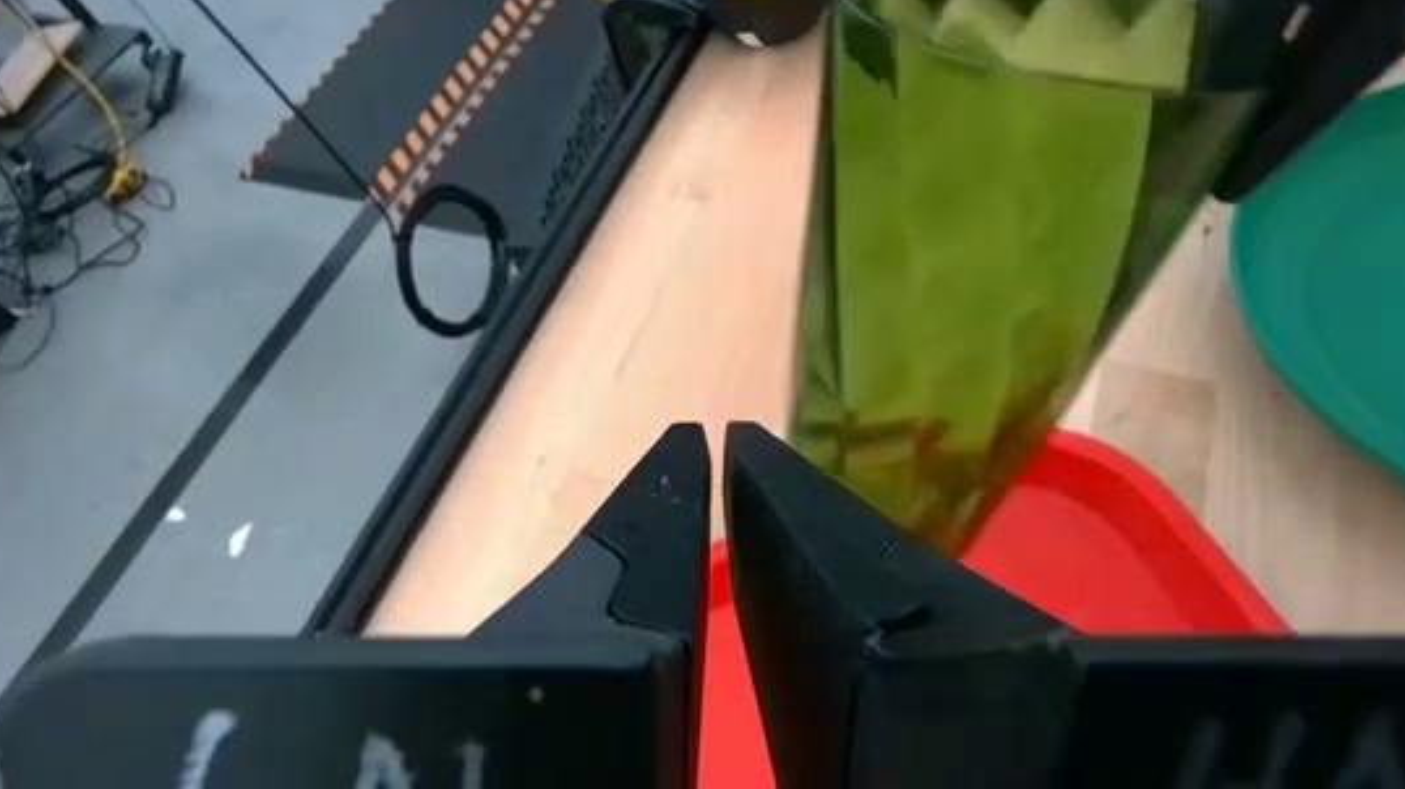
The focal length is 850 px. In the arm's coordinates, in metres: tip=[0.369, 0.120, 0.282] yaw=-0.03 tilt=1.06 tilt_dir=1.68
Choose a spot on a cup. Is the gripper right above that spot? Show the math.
Cup: at (983, 241)
Spot straight below the gripper: below the picture
Error right in the picture ≈ 0.052 m
Error up in the picture ≈ 0.065 m
Picture right, in the arm's axes = (cos(yaw), sin(yaw)) = (cos(-0.03), sin(-0.03)) = (1.000, -0.030)
Picture up, in the arm's axes = (-sin(yaw), cos(yaw)) = (0.030, 1.000)
Move = error right · picture right + error up · picture up = 0.052 · (1.000, -0.030) + 0.065 · (0.030, 1.000) = (0.054, 0.063) m
New position = tip + move = (0.369, 0.120) + (0.054, 0.063) = (0.423, 0.183) m
Length of the move = √(0.054² + 0.063²) = 0.083 m
Lined up (within 0.02 m)? 0.083 ≥ 0.02, so no
